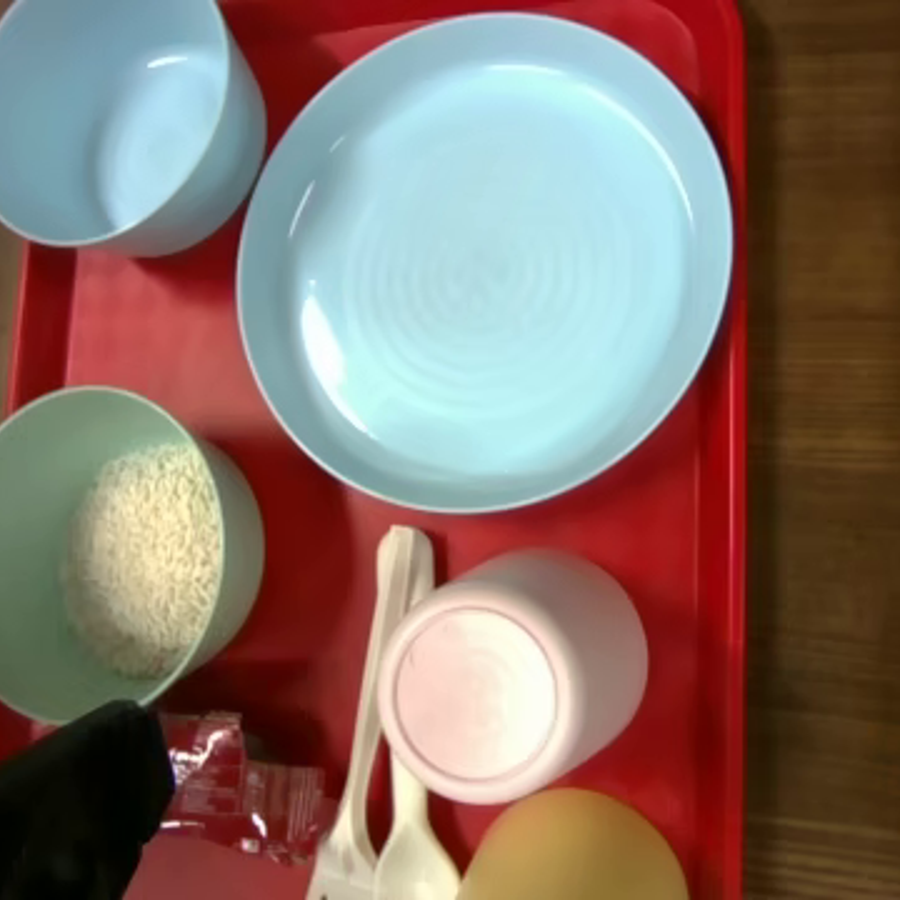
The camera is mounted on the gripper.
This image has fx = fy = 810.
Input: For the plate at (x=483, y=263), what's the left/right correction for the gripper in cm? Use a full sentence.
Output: Measured left/right from the fingertips, the plate at (x=483, y=263) sits 2.3 cm to the left.
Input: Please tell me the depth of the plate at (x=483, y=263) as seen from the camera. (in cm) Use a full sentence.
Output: Along the camera's viewing axis, the plate at (x=483, y=263) is 31.1 cm out.
